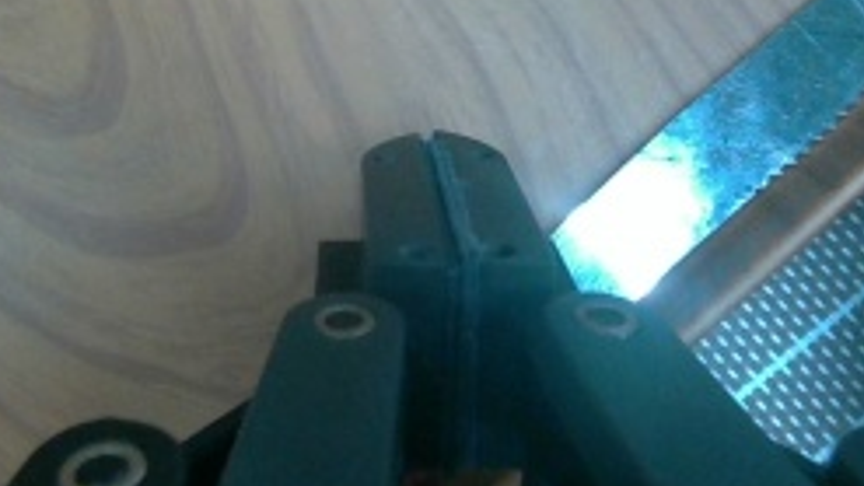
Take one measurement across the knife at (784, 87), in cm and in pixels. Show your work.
Real span ~ 1.5 cm
Opposite edges: (753, 51), (824, 133)
Span in the image = sqrt((824 - 753)**2 + (133 - 51)**2) = 108 px
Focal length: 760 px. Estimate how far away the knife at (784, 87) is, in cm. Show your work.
Distance from the camera = focal length * real span / span in the image = 760 * 1.5 / 108 = 10.6 cm
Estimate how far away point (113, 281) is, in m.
0.12
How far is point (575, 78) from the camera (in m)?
0.11
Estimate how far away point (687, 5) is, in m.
0.11
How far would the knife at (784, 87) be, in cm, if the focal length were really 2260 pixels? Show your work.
Distance from the camera = focal length * real span / span in the image = 2260 * 1.5 / 108 = 31.4 cm
